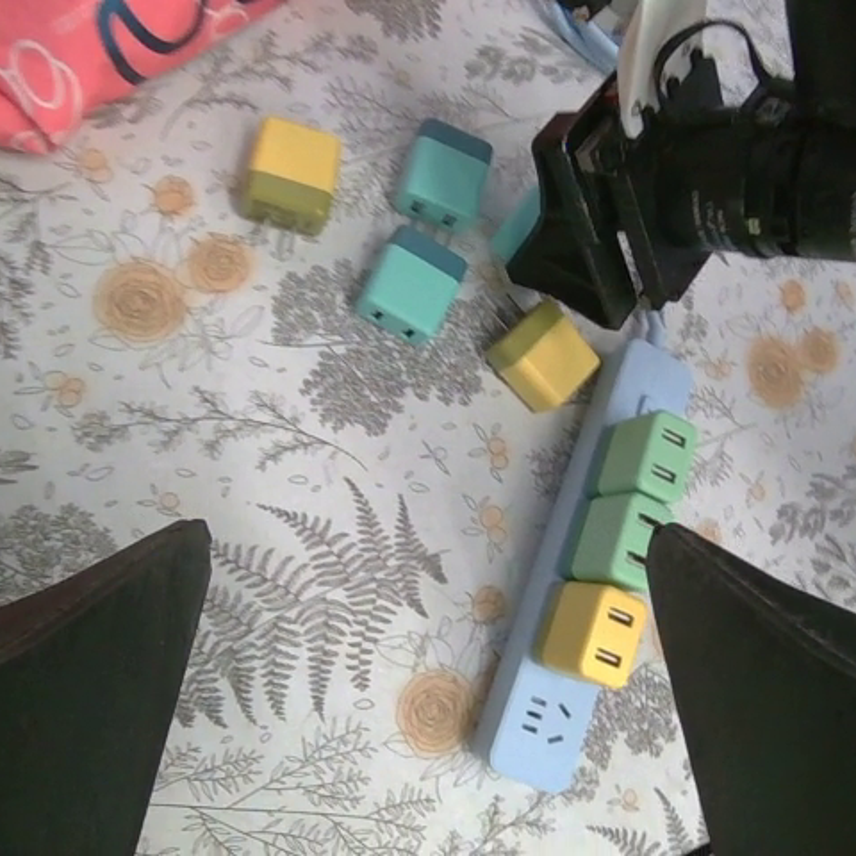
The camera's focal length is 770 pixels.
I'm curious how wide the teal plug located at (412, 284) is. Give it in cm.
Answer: 4.1 centimetres.
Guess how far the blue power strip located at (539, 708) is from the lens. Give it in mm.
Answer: 356 millimetres.
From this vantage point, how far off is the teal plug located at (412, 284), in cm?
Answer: 37.1 centimetres.
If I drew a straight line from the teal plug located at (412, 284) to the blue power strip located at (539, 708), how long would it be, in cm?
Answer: 20.9 centimetres.
